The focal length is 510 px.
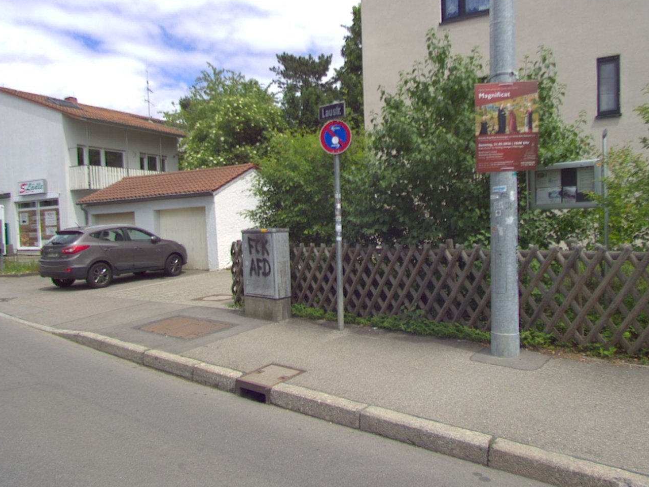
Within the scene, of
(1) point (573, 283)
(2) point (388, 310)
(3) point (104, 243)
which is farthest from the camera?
(3) point (104, 243)

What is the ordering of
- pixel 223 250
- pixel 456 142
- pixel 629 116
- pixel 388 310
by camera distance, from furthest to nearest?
pixel 223 250 > pixel 629 116 > pixel 388 310 > pixel 456 142

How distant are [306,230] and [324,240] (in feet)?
2.32

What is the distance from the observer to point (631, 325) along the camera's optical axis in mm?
4692

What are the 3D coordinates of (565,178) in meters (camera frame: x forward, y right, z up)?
(6.13, 2.90, 0.76)

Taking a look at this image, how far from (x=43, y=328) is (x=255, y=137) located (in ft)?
52.9

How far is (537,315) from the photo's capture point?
5.22 meters

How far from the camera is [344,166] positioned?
7.77 metres

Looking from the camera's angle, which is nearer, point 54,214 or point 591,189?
point 591,189

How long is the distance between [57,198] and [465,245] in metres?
27.3

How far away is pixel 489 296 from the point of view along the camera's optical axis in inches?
218

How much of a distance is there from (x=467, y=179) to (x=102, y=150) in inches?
1097

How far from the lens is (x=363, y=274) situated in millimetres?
7497

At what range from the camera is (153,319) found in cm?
833

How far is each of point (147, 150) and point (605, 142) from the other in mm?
30460

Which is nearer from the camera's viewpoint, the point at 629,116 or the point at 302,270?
the point at 302,270

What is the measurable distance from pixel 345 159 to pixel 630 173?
12.9 feet

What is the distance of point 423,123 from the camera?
6.35 metres

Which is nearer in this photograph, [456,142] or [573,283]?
[456,142]

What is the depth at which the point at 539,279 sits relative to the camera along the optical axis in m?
5.35

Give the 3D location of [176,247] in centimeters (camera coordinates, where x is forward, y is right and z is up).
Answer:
(1588, -467, -13)

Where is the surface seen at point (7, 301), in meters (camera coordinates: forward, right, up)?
(12.65, -7.96, -1.40)

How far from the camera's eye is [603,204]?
5806 mm
